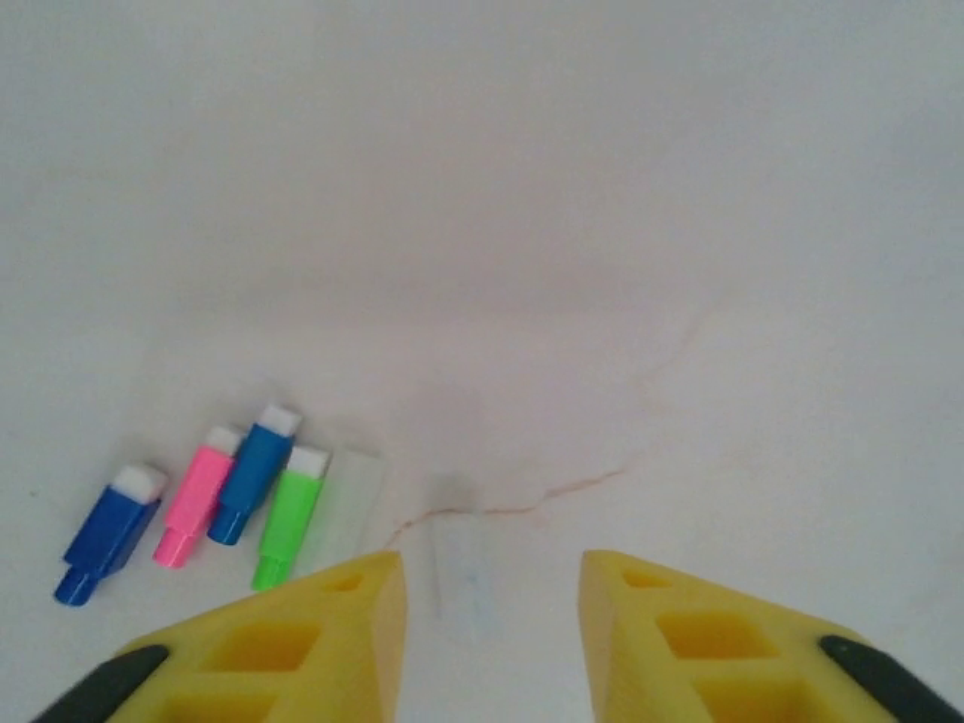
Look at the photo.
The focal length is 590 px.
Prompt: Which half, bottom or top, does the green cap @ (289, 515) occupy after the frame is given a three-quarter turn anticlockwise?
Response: top

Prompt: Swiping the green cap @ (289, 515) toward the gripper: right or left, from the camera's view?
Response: right

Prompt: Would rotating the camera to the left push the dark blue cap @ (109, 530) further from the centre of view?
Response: no

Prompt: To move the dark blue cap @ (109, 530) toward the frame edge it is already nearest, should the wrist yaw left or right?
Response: right

